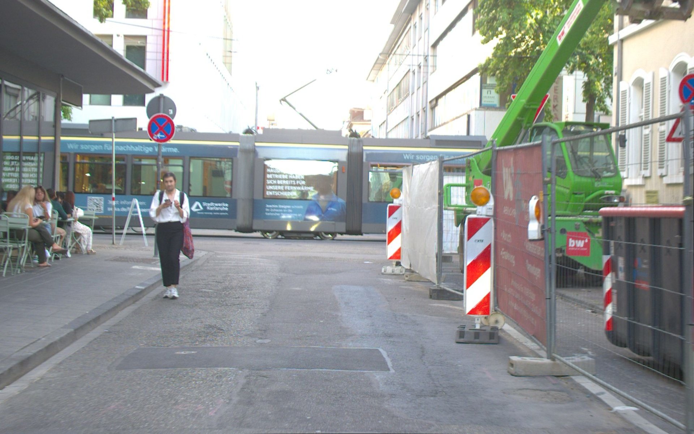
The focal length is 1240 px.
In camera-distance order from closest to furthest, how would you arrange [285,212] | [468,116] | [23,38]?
[23,38] → [285,212] → [468,116]

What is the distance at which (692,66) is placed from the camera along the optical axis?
22.4 metres

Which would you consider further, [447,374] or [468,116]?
[468,116]

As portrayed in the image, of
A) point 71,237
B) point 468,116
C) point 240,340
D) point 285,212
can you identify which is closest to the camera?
point 240,340

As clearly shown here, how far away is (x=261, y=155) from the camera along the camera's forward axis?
39051mm

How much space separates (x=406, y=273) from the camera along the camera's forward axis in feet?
74.6

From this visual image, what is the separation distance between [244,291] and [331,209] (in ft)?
69.5

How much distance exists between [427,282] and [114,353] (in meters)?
9.93

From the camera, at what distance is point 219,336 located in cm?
1252

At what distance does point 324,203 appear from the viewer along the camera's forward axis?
39.0m

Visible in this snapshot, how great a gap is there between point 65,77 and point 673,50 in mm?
11619

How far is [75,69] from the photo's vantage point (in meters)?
23.6

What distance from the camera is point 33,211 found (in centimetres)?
1963

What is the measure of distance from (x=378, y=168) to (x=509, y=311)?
2591 centimetres

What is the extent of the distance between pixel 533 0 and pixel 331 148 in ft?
31.7

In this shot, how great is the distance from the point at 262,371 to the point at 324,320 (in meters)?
3.91

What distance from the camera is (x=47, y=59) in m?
21.9

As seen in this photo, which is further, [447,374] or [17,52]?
[17,52]

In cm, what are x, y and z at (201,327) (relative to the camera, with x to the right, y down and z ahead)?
(-152, 120, 1310)

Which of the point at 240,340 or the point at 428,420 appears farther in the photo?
the point at 240,340

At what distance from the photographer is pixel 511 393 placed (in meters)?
9.55

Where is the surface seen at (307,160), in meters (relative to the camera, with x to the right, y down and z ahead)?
(-1.19, -1.64, 38.97)

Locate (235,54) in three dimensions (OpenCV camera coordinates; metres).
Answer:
(-5.93, -8.54, 67.21)
